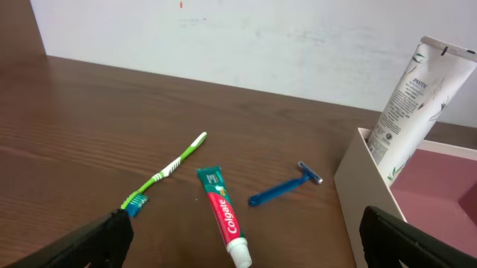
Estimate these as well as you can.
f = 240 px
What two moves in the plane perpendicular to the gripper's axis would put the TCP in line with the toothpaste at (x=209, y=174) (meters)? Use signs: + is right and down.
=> -0.041, 0.118
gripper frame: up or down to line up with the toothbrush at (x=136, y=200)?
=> down
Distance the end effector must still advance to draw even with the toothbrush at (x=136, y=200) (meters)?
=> 0.144
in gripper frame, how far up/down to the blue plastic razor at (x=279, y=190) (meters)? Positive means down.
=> 0.138
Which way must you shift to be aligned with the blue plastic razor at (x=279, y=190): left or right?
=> right
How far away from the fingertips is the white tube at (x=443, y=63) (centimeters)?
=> 25.7
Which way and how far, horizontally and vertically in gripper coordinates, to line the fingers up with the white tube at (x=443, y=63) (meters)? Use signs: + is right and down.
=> 0.194, -0.032
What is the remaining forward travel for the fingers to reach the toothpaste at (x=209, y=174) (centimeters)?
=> 19.7
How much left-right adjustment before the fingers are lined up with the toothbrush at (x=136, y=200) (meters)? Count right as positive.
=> -0.119
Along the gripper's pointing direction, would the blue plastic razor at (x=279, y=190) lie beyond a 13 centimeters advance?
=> Yes
